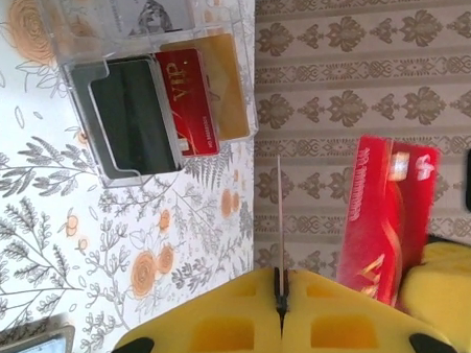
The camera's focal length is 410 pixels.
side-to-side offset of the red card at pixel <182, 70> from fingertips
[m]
0.069 m to the left
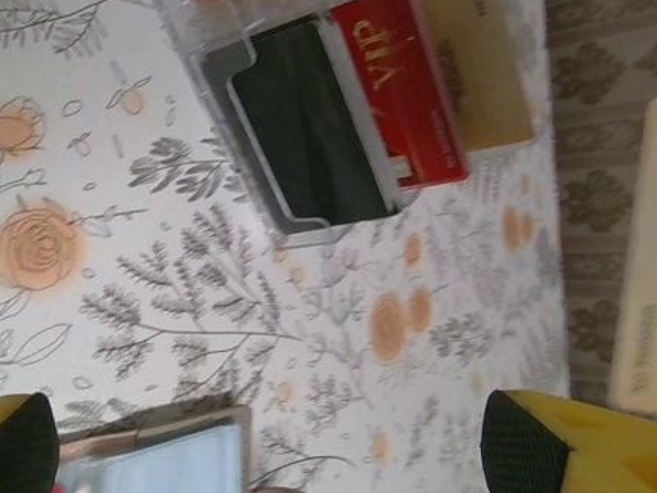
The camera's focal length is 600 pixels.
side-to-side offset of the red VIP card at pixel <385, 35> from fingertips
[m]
0.049 m to the right
